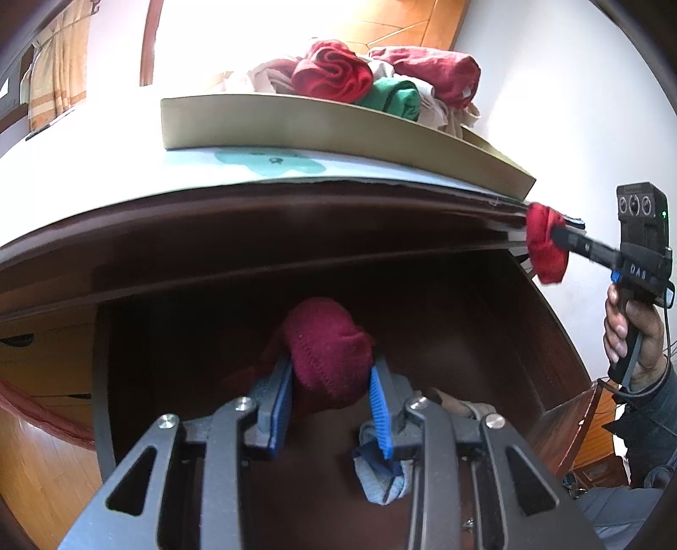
[request] How far does the camera sit from the point at column 307, row 125, in inches?
[reply] About 4.5 in.
[request] Say the depth of the point at column 306, row 214. Give it in inches.
[reply] Its depth is about 4.1 in.
[request] How far from the camera would you say the point at column 448, row 108 is, in inches?
[reply] That's 8.3 in.
[request] Work out how far the point at column 305, row 346 is from the camera's viewpoint. Give it in inches.
[reply] I'd say 4.0 in.
